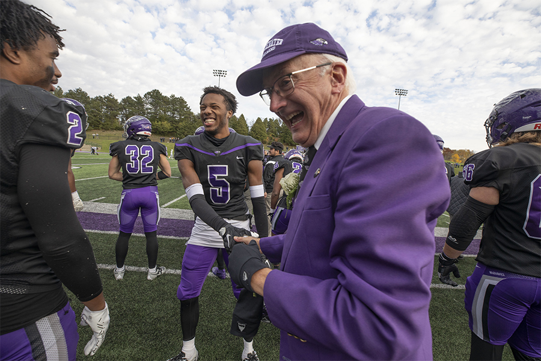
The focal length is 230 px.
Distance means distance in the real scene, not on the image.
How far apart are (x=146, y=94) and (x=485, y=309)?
280 ft

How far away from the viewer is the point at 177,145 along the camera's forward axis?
2910 mm

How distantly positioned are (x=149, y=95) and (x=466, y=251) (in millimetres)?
82850

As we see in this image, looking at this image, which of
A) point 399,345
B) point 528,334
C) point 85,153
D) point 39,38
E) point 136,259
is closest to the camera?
point 399,345

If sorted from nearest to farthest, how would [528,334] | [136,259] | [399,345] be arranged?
[399,345] → [528,334] → [136,259]

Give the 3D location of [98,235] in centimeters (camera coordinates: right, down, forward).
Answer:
(-414, 132, 555)

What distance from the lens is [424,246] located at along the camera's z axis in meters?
0.73

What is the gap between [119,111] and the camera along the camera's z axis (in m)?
68.7

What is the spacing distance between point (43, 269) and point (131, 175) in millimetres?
3277

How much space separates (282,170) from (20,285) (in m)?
4.30

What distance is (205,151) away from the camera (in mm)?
2811

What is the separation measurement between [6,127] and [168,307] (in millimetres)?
3110

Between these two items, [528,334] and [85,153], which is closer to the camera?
[528,334]

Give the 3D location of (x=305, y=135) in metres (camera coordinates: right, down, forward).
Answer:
(0.19, -0.25, 1.29)

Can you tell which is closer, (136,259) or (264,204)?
(264,204)

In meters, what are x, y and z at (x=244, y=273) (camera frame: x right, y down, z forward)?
(-0.13, 0.45, 1.11)

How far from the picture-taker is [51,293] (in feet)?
4.27

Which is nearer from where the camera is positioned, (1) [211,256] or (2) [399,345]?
(2) [399,345]

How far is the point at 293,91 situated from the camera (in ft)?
4.05

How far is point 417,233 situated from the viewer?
0.72 metres

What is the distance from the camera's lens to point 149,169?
4340mm

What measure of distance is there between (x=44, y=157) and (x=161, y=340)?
8.61ft

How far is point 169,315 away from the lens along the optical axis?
3.18 m
